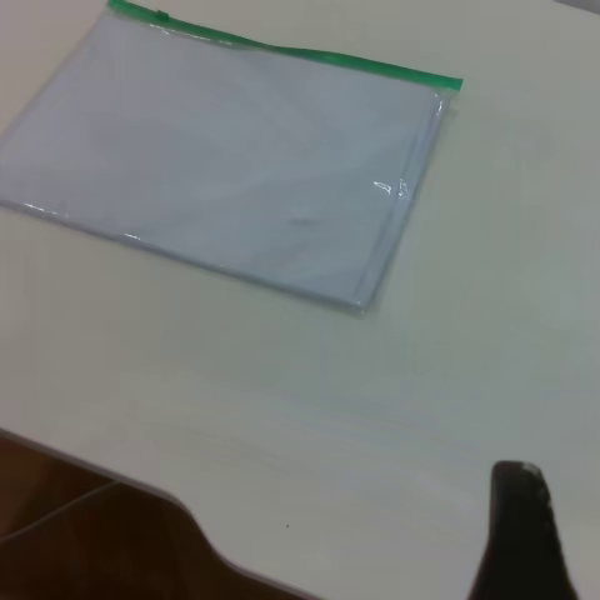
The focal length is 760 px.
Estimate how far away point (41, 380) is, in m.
0.488
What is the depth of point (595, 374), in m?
0.518
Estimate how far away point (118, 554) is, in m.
1.222
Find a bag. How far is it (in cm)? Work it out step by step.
Pixel: (236, 174)
Edges: (44, 87), (414, 198)
Size in pixels = √((414 − 44)² + (198 − 87)²) = 386 px
True size ≈ 31.0 cm
Distance from the camera = focal length × true size ÷ size in pixels = 760 × 31.0 ÷ 386 = 61.0 cm
